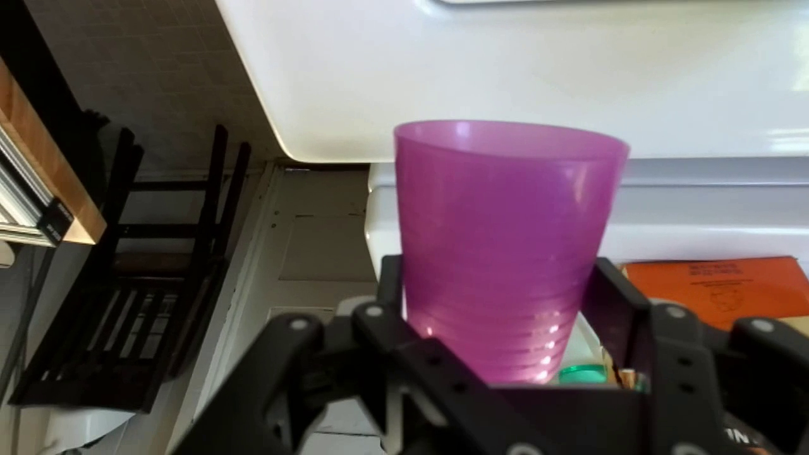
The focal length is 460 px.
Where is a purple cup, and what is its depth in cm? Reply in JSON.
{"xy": [507, 185], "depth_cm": 11.6}
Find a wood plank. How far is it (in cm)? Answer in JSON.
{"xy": [21, 124], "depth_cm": 39.9}
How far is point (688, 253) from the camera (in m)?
0.317
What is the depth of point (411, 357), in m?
0.095
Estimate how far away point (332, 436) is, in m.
1.153
